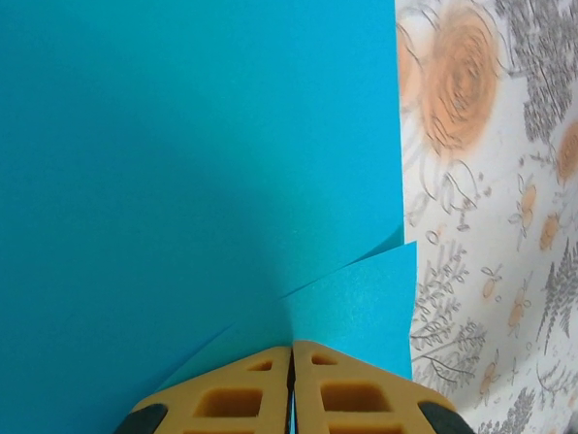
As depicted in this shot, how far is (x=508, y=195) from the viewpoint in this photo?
151 mm

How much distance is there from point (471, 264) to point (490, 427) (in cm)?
11.9

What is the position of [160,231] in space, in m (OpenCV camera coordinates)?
(-0.021, 0.002, 0.062)

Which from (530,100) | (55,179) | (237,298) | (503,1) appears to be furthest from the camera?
(530,100)

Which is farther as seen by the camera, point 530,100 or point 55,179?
point 530,100

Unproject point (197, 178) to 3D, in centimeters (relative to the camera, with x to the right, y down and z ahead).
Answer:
(-1.5, -0.7, 6.4)

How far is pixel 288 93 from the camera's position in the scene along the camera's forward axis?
0.235ft

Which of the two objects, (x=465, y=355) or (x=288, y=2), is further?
(x=465, y=355)

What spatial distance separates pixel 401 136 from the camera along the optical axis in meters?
0.101

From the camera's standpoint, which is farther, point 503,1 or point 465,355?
point 465,355

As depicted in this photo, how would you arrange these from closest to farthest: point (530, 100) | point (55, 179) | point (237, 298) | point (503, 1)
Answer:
point (55, 179) < point (237, 298) < point (503, 1) < point (530, 100)

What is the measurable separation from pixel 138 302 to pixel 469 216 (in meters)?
0.115

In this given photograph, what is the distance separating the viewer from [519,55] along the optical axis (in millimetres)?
131

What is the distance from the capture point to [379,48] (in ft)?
0.280

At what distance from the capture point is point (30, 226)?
0.051 m

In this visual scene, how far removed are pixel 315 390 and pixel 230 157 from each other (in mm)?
44

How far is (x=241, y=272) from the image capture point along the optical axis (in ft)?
0.244

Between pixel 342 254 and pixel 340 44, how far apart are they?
46 mm

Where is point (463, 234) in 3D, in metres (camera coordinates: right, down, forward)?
(0.061, 0.006, 0.135)

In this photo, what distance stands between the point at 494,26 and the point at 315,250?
93 mm

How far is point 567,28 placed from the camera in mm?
149

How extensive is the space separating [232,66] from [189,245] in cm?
3.1

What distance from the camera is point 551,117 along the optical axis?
159 millimetres
